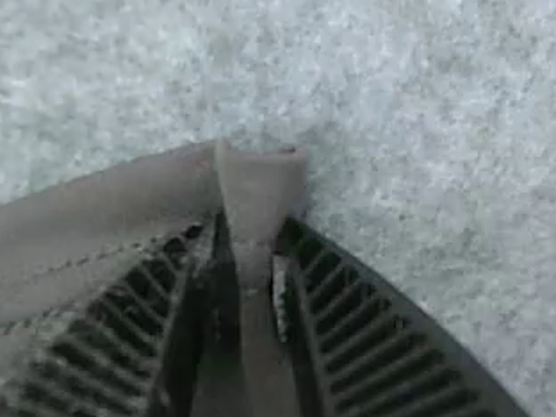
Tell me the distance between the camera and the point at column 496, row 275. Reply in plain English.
Close to 12.5 cm.
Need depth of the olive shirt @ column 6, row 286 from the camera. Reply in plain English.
Maybe 12.2 cm.
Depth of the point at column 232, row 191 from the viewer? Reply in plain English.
Roughly 12.0 cm from the viewpoint.
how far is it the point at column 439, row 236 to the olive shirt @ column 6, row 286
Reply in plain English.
~6.5 cm
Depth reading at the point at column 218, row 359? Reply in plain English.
The depth is 12.5 cm.
